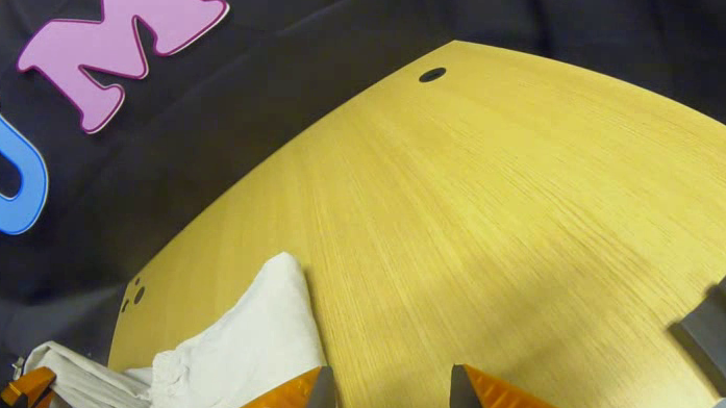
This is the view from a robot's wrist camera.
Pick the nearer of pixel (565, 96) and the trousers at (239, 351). The trousers at (239, 351) is closest.
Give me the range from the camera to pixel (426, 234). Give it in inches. 12.1 in from the camera.
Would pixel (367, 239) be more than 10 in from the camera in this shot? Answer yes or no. yes
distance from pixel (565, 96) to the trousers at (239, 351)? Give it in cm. Estimated: 48.4 cm.
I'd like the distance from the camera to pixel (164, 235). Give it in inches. 27.9 in, roughly.
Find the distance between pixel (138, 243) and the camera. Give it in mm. Close to 681 mm.
